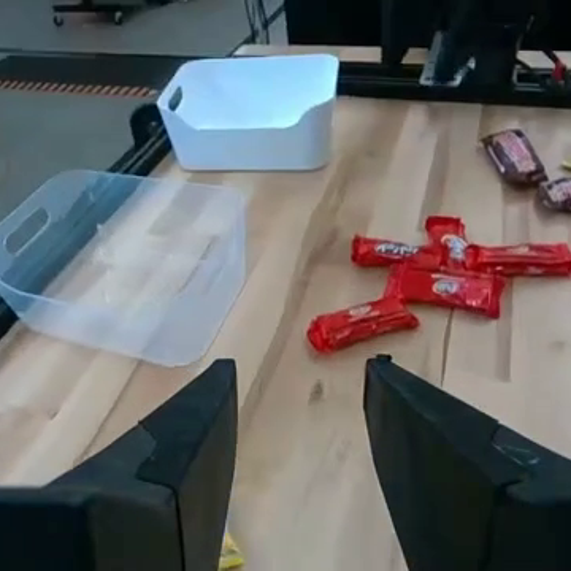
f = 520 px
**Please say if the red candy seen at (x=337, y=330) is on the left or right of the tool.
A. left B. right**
B. right

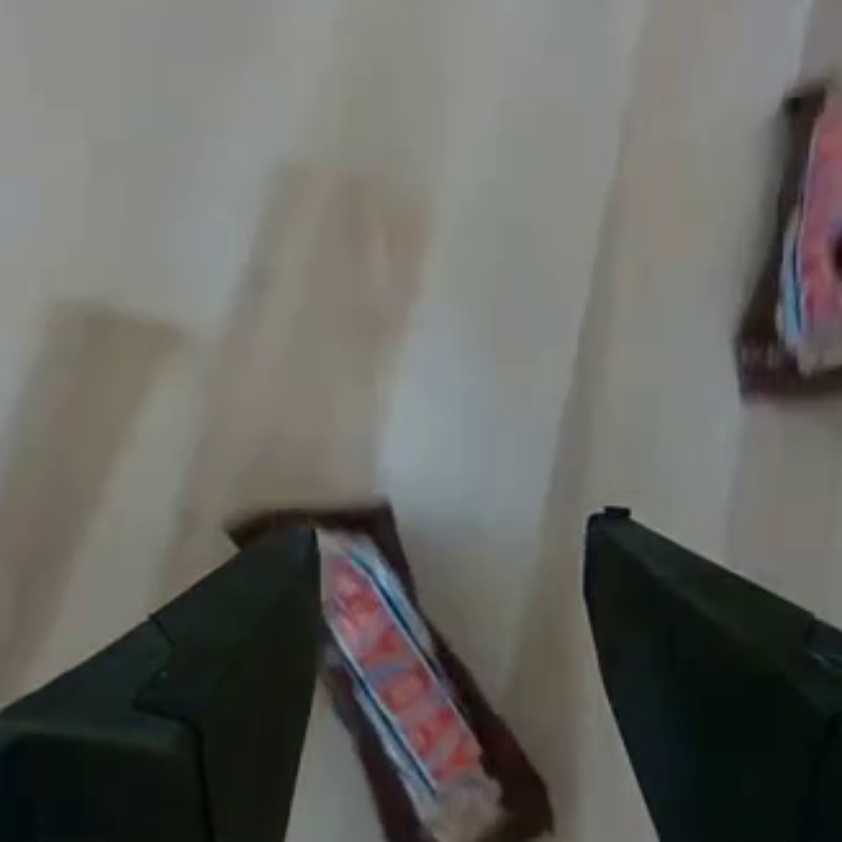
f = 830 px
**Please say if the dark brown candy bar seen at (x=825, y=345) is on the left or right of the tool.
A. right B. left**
A. right

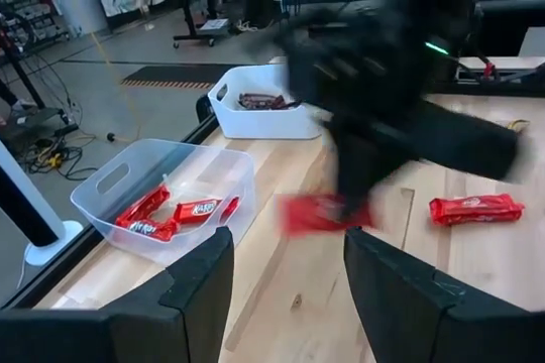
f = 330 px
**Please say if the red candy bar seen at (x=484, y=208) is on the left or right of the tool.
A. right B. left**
A. right

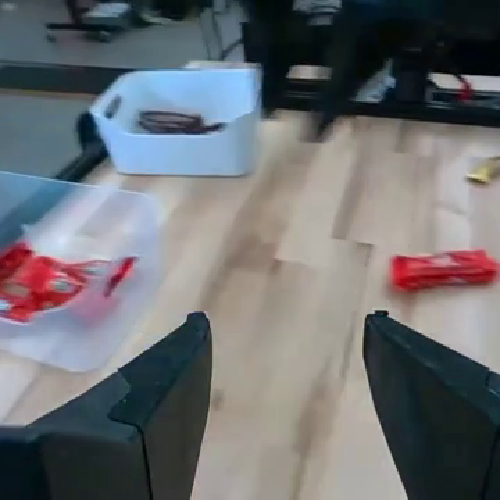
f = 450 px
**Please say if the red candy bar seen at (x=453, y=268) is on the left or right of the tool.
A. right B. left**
A. right

